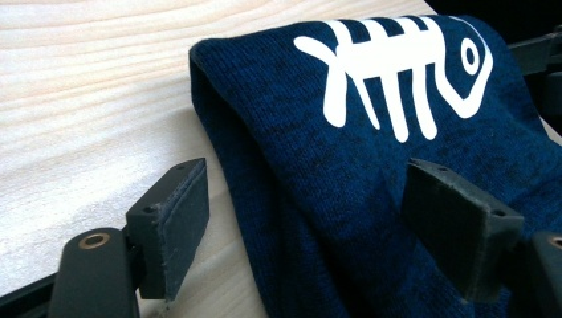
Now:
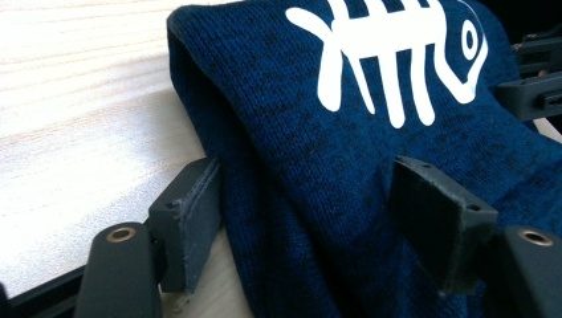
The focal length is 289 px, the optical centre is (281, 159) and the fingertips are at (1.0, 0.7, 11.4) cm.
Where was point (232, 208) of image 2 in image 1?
[248, 219]
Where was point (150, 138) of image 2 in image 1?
[174, 156]
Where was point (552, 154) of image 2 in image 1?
[558, 166]
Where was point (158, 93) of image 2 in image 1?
[180, 115]
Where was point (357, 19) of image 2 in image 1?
[359, 43]
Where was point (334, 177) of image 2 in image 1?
[339, 188]
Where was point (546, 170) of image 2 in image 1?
[553, 181]
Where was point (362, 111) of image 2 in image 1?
[367, 126]
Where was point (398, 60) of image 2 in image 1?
[399, 79]
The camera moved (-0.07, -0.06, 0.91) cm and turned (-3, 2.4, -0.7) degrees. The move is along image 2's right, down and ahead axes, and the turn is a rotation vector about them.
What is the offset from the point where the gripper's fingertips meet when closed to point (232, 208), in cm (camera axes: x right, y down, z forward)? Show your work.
In image 1: (248, 219)
Lens distortion: small
With the camera's turn undone = (248, 219) rotated by (3, -2.4, 0.7) degrees = (235, 203)
Parallax in y = 203 - 208 = -5 px, too small to triangulate
Depth: about 8.7 cm
Right of the camera = (x - centre x) * depth / focal length = (232 - 281) * 8.7 / 289 = -1.5 cm
Down from the camera = (y - centre y) * depth / focal length = (208 - 159) * 8.7 / 289 = 1.5 cm
From the fingertips = (right, down, depth) - fingertips = (-1.5, 1.5, 8.7) - (1.0, 0.7, 11.4) = (-2.5, 0.8, -2.7) cm
Between the fingers? maybe
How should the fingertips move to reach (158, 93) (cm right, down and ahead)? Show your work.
In image 1: (180, 115)
Lens distortion: small
With the camera's turn undone = (180, 115) rotated by (3, -2.4, 0.7) degrees = (166, 97)
Parallax in x = 166 - 158 = 8 px, too small to triangulate
Depth: about 11.7 cm
Right of the camera = (x - centre x) * depth / focal length = (158 - 281) * 11.7 / 289 = -5.0 cm
Down from the camera = (y - centre y) * depth / focal length = (93 - 159) * 11.7 / 289 = -2.7 cm
From the fingertips = (right, down, depth) - fingertips = (-5.0, -2.7, 11.7) - (1.0, 0.7, 11.4) = (-6.0, -3.4, 0.3) cm
Between the fingers? no
